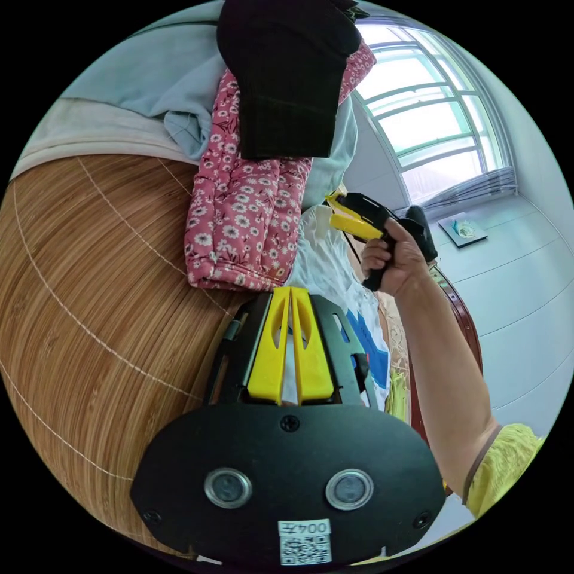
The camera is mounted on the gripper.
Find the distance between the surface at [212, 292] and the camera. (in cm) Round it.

14 centimetres

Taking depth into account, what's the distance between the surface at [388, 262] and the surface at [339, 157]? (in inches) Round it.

12 inches

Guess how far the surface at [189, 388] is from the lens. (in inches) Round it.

4 inches

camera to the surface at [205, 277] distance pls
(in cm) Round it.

12 centimetres

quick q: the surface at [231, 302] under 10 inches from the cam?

yep

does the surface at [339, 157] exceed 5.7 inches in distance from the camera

yep

